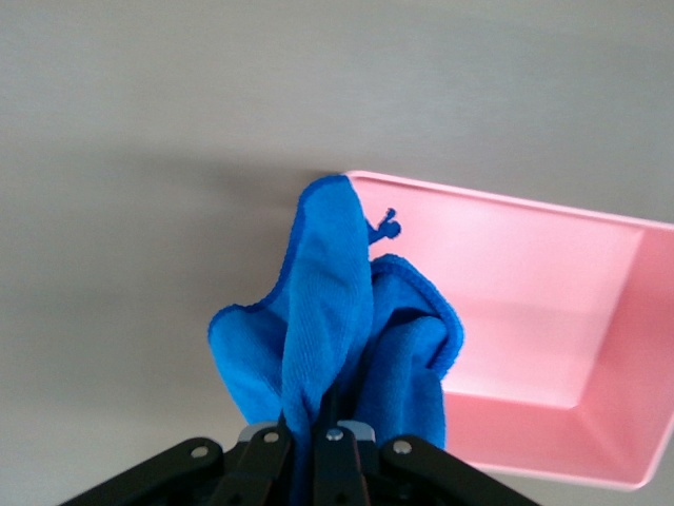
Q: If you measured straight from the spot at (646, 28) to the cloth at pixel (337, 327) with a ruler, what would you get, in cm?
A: About 40.4 cm
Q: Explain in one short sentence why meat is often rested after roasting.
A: Resting lets the juices settle, so less of them run out when the meat is cut.
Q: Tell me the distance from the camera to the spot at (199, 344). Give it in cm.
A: About 43.3 cm
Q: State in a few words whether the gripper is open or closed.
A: Closed on a cloth
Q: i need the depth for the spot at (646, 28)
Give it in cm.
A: About 35.1 cm
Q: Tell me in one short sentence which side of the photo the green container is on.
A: The container is pink, not green, and it's on the right side of the photo.
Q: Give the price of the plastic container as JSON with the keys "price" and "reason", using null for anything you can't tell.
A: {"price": null, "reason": "The photo doesn't show what the container cost."}
